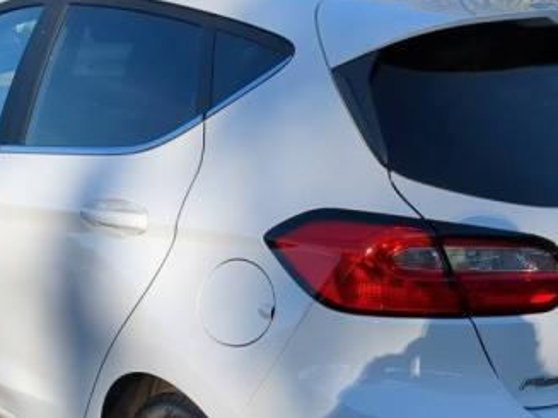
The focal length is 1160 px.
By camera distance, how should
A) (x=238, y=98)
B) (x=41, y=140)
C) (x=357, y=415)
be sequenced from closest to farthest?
(x=357, y=415), (x=238, y=98), (x=41, y=140)

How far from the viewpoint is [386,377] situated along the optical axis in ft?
7.69

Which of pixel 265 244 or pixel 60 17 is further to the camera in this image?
pixel 60 17

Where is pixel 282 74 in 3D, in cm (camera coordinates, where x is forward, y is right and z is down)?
(271, 1, -31)

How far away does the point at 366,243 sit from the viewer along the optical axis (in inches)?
92.8

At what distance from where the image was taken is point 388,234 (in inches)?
92.5

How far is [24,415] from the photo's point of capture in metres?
3.49

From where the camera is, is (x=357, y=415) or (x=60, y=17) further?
(x=60, y=17)

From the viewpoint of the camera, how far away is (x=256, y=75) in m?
2.79

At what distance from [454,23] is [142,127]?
0.89m

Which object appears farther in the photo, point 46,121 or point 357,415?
point 46,121

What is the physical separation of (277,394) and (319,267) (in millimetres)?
287

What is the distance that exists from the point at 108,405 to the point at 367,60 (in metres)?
1.16

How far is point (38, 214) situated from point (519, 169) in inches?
55.7

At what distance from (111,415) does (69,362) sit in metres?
0.21

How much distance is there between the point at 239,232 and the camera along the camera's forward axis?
2575 millimetres

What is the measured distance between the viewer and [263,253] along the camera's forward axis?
2.50 m

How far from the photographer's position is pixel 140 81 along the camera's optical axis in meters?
3.18

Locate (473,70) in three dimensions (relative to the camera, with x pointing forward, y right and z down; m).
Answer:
(2.65, 0.44, -0.31)

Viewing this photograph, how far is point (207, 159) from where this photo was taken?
9.07 ft

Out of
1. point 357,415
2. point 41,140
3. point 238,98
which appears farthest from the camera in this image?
point 41,140

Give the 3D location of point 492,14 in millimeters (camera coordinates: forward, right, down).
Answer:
(2680, 489, -444)

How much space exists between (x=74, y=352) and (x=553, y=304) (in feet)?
4.50
